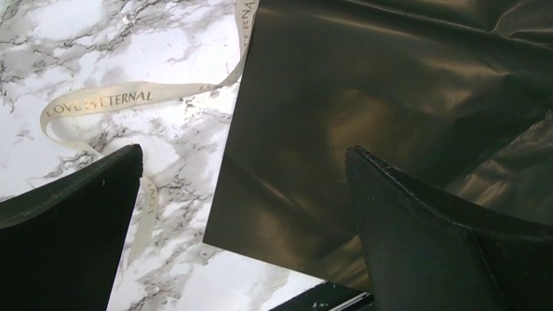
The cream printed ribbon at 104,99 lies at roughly 35.6 cm from the camera.
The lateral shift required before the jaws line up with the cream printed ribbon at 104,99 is 14.3 cm to the left.
